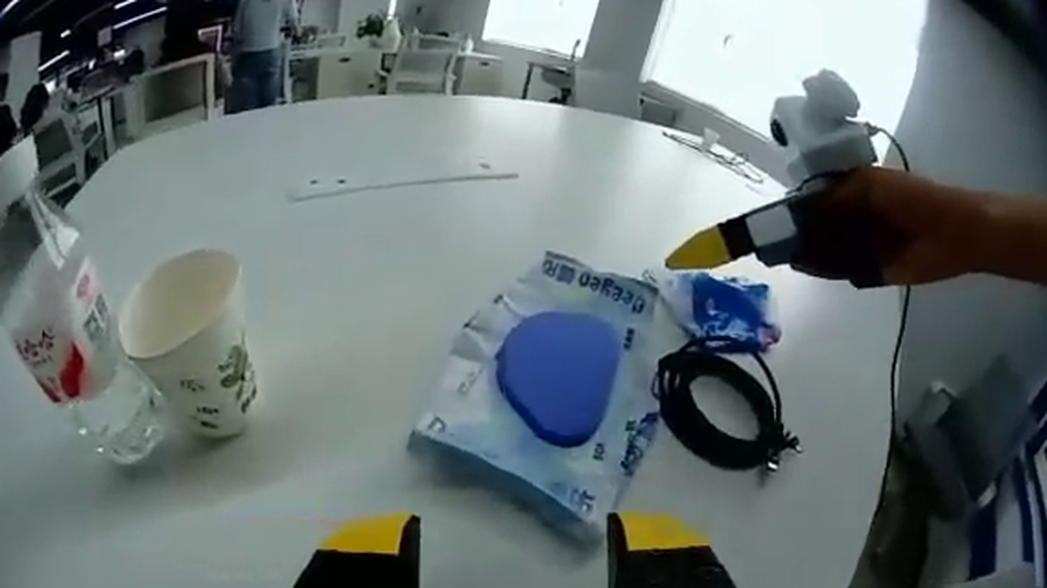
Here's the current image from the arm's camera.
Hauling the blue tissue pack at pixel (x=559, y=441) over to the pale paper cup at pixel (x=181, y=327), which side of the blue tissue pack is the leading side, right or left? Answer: Left.
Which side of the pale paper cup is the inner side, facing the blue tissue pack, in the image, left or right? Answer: Right.
